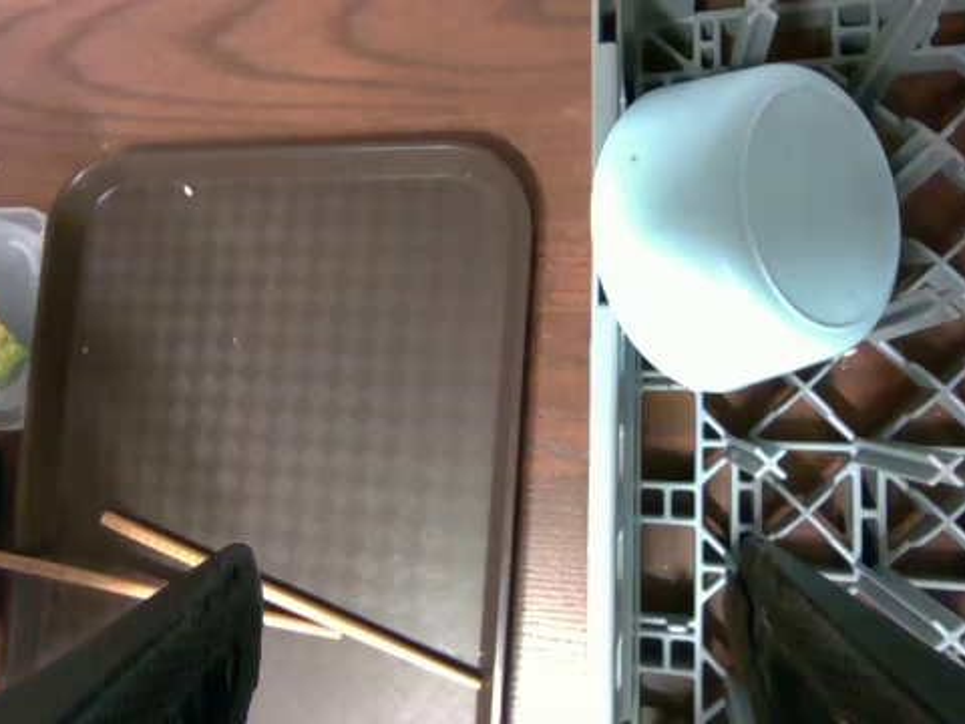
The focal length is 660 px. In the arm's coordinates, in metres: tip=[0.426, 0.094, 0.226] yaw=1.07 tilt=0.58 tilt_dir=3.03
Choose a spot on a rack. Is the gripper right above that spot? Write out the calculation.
Rack: at (622, 525)
Spot straight below the gripper: (581, 500)
Error right in the picture ≈ 0.012 m
Error up in the picture ≈ -0.012 m
Picture right, in the arm's axes = (cos(yaw), sin(yaw)) = (cos(1.07), sin(1.07)) = (0.480, 0.877)
Picture up, in the arm's axes = (-sin(yaw), cos(yaw)) = (-0.877, 0.480)
Move = error right · picture right + error up · picture up = 0.012 · (0.480, 0.877) + (-0.012) · (-0.877, 0.480) = (0.016, 0.005) m
New position = tip + move = (0.426, 0.094) + (0.016, 0.005) = (0.442, 0.099) m
Distance to move = √(0.016² + 0.005²) = 0.017 m
Lined up (within 0.02 m)? 0.017 < 0.02, so yes
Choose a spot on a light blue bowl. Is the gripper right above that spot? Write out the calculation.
Light blue bowl: at (746, 222)
Spot straight below the gripper: (581, 500)
Error right in the picture ≈ 0.054 m
Error up in the picture ≈ 0.087 m
Picture right, in the arm's axes = (cos(yaw), sin(yaw)) = (cos(1.07), sin(1.07)) = (0.480, 0.877)
Picture up, in the arm's axes = (-sin(yaw), cos(yaw)) = (-0.877, 0.480)
Move = error right · picture right + error up · picture up = 0.054 · (0.480, 0.877) + 0.087 · (-0.877, 0.480) = (-0.050, 0.089) m
New position = tip + move = (0.426, 0.094) + (-0.050, 0.089) = (0.376, 0.183) m
Distance to move = √((-0.050)² + 0.089²) = 0.102 m
Lined up (within 0.02 m)? 0.102 ≥ 0.02, so no
